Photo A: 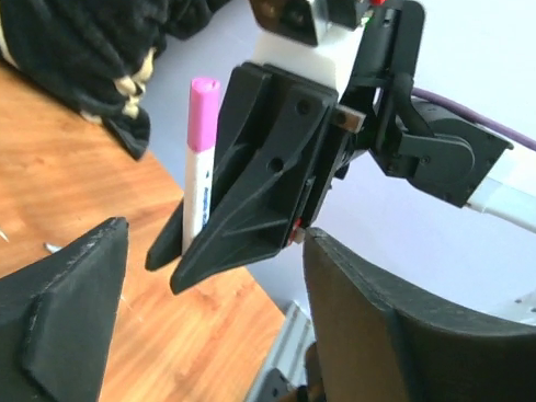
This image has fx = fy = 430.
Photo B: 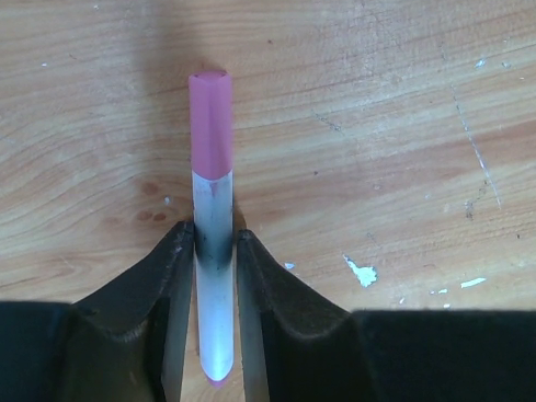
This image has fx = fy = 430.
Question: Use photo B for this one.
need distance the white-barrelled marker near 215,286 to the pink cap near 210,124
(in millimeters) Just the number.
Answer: 58

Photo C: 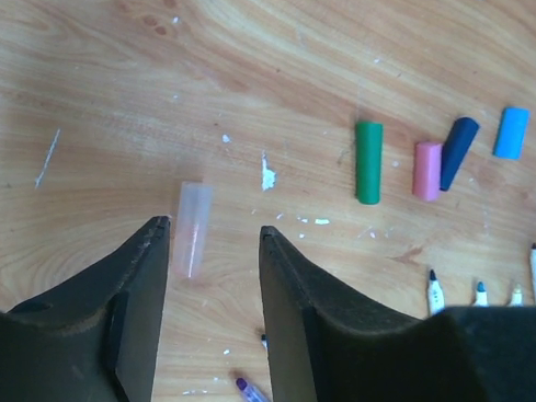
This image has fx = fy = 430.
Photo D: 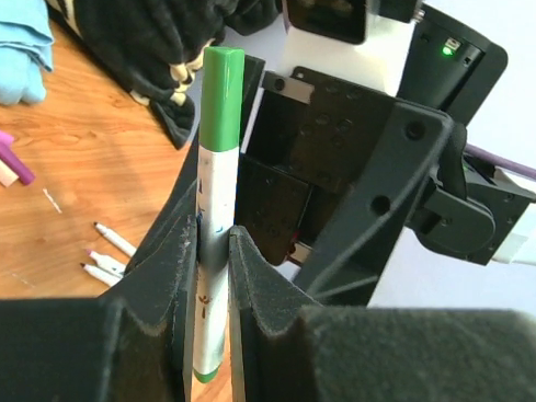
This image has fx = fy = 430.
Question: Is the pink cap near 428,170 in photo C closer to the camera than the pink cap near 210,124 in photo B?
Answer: Nope

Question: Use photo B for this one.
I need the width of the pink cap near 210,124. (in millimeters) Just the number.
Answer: 12

